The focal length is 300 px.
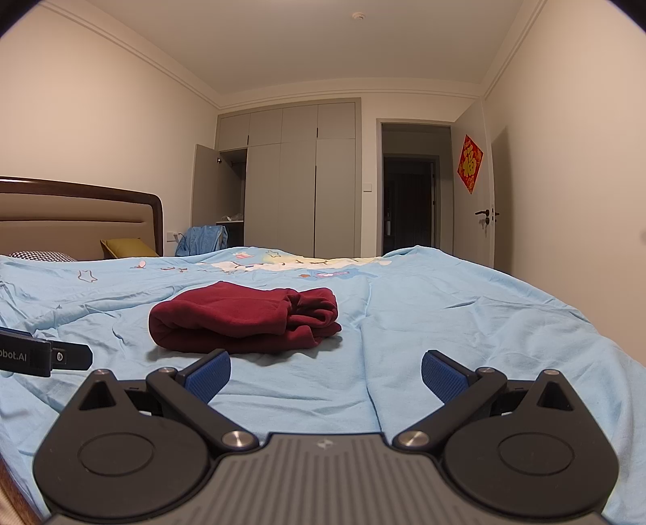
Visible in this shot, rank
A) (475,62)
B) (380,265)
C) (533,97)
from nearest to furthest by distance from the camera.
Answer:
(380,265) < (533,97) < (475,62)

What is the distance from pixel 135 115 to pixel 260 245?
6.233 ft

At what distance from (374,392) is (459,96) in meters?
3.51

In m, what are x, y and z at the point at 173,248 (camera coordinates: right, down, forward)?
(-1.517, -0.332, 2.694)

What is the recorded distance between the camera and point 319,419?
21.4 centimetres

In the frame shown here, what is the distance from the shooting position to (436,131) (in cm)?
301.8

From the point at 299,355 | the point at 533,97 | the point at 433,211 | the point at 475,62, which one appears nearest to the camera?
the point at 299,355

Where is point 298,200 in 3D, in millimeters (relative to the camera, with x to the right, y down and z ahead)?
(-293, -846, 3066)

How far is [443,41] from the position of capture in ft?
6.19

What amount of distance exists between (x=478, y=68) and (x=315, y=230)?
98.11 inches

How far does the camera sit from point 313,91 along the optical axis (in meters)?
2.92

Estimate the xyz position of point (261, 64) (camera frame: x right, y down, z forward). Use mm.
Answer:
(-691, -2289, 2509)

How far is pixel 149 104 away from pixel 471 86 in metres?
3.32

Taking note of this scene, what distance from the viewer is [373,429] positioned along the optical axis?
205mm

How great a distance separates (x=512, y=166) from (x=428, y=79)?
141.1 centimetres

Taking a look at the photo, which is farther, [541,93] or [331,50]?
[331,50]

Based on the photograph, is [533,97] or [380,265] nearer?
[380,265]

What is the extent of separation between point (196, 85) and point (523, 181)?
3.45 m

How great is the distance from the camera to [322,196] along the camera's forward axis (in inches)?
118.99

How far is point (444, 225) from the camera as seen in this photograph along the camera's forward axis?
3.91 meters

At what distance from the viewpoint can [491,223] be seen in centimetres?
204.1

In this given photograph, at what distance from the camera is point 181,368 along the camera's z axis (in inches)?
10.57

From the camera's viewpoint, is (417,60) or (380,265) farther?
(417,60)
